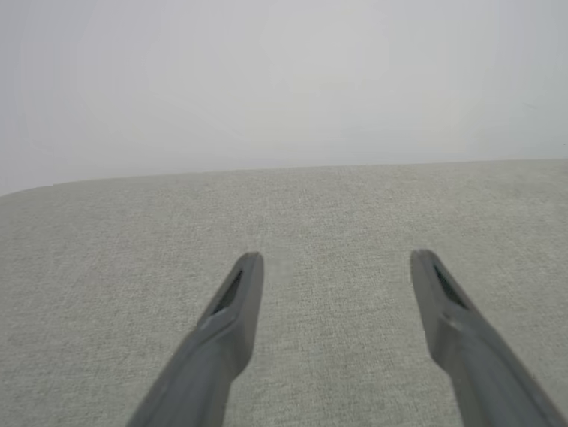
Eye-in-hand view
Input: How far off is the surface at (551, 274) from the pale wall at (310, 59)? Round it.
Output: 41cm
Input: Need depth of the pale wall at (310, 59) from the camera. Round it.
Output: 51cm
Input: Check the photo: how much farther is the surface at (177, 56) than the surface at (182, 283)? Round it.
Output: 23cm
Input: For this photo, is the surface at (551, 274) or the surface at (191, 92) closer to the camera?
Output: The surface at (551, 274)
Input: Given the surface at (97, 377) and the surface at (442, 213), return the one farther from the camera.
Output: The surface at (442, 213)
Input: Compute the depth of the surface at (333, 182) in camera coordinates. Round it.
Output: 38cm
Input: Tell me how far it is between the surface at (177, 56) and the surface at (191, 92). Round it.
Output: 5cm
